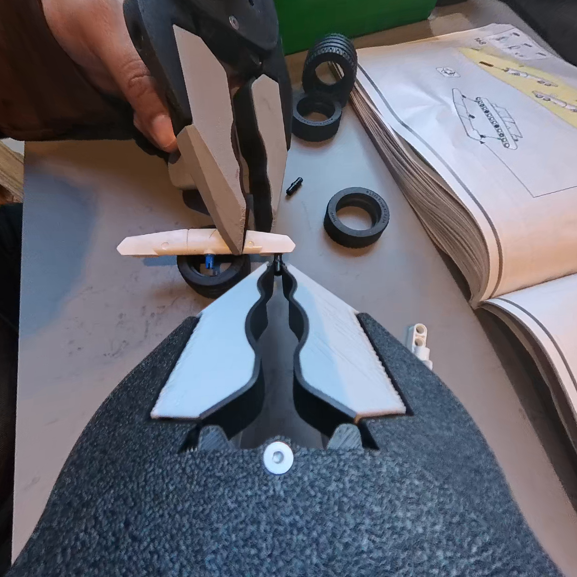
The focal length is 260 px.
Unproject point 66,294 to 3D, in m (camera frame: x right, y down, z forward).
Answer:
(-0.146, 0.004, 0.166)

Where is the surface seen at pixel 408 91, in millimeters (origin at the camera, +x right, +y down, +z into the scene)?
(95, -156, 211)

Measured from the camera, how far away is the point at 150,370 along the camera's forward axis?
73 millimetres

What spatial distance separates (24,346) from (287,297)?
0.165m

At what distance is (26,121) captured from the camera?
7.71 inches

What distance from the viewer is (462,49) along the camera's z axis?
0.814 feet

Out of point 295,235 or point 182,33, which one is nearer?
point 182,33

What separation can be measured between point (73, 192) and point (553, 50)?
46.4 centimetres

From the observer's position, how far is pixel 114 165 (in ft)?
0.677

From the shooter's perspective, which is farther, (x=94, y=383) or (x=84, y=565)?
(x=94, y=383)

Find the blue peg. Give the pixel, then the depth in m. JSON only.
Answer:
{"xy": [209, 260], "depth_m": 0.151}

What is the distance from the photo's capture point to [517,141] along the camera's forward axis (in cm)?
17.7

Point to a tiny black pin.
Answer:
(277, 260)

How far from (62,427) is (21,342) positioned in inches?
2.38

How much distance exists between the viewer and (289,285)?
124 millimetres

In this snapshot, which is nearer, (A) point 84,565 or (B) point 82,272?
(A) point 84,565

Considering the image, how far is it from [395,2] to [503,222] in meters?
0.265

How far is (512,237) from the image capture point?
14.9cm

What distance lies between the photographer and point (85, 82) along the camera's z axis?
17.5 centimetres
